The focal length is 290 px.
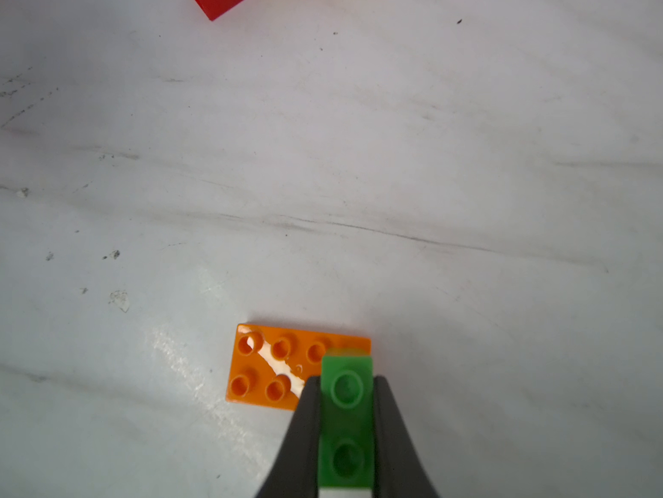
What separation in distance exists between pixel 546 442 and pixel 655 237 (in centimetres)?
10.7

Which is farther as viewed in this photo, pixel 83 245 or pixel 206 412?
pixel 83 245

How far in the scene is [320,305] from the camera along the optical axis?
0.146 metres

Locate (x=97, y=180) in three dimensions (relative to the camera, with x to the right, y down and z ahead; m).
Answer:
(-0.138, -0.038, 0.175)

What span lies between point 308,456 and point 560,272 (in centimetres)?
13.9

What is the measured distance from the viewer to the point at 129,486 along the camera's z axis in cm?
14.2

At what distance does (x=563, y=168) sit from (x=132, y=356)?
0.241 metres

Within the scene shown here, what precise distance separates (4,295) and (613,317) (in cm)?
31.4

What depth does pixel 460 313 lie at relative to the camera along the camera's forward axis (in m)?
0.138

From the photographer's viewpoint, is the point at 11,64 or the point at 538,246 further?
the point at 11,64

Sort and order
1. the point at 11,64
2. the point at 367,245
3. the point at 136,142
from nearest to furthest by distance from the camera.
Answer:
the point at 367,245
the point at 136,142
the point at 11,64

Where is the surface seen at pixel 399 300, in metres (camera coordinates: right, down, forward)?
(0.034, 0.023, 0.142)

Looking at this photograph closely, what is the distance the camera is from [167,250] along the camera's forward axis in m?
0.161

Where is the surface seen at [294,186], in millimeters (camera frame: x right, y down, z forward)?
(-20, -33, 160)

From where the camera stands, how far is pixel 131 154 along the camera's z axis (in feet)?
0.577

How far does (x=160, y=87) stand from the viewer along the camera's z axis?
0.601 ft

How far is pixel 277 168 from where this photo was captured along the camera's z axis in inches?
6.43

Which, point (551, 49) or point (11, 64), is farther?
point (11, 64)

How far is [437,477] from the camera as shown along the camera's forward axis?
12.7 centimetres

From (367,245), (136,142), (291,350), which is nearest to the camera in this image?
(291,350)

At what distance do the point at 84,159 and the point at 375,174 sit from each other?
0.176 m

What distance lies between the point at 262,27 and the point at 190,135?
82mm

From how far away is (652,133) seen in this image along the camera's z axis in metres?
0.143
